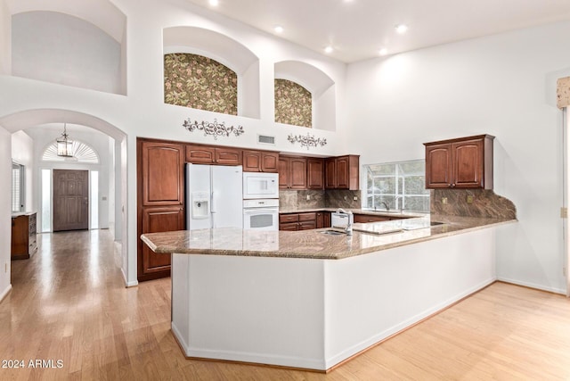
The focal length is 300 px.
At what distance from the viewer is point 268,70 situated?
216 inches

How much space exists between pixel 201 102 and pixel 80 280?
3363 mm

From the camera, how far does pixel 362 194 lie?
6.49 meters

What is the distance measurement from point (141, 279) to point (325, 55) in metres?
5.36

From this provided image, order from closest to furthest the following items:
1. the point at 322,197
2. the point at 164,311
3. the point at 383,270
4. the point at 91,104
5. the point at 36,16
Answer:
the point at 383,270 < the point at 164,311 < the point at 91,104 < the point at 36,16 < the point at 322,197

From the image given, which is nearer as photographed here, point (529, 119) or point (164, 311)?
point (164, 311)

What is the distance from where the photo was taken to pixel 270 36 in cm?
546

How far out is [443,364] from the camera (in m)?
2.24

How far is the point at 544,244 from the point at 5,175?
7.05m

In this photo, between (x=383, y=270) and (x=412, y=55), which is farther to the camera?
(x=412, y=55)

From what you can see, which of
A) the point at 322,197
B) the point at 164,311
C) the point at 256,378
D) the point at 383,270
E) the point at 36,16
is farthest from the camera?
the point at 322,197

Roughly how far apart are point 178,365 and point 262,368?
0.62 meters

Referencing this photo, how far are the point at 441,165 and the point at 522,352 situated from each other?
2842mm

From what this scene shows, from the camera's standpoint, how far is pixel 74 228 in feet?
32.4

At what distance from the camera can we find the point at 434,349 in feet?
8.05

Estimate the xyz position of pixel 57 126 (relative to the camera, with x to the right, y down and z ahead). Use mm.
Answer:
(-6720, -1894, 8867)

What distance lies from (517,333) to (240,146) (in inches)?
168

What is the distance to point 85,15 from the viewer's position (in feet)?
14.9

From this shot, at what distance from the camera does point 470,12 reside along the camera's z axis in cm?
418

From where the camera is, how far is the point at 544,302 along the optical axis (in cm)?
358

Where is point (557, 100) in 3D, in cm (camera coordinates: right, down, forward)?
(352, -116, 389)

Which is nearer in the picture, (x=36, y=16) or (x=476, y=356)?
(x=476, y=356)

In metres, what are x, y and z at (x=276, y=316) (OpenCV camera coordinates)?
(-0.06, 0.91, 2.17)
